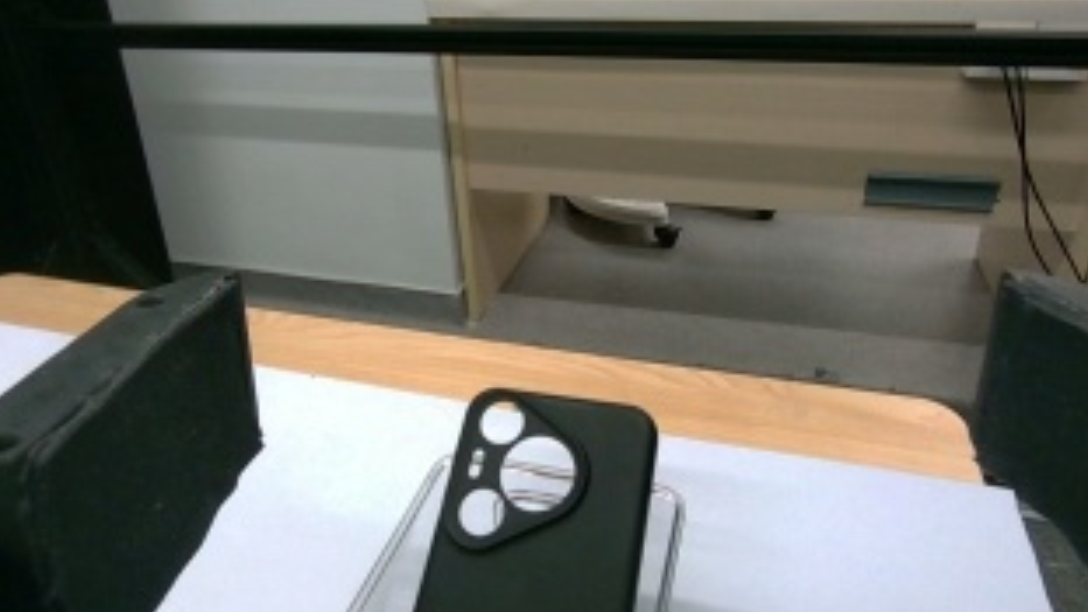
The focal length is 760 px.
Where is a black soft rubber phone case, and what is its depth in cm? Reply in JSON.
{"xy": [526, 596], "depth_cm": 26.4}
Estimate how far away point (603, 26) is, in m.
1.10
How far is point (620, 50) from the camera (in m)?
1.07
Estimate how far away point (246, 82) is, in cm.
163.9
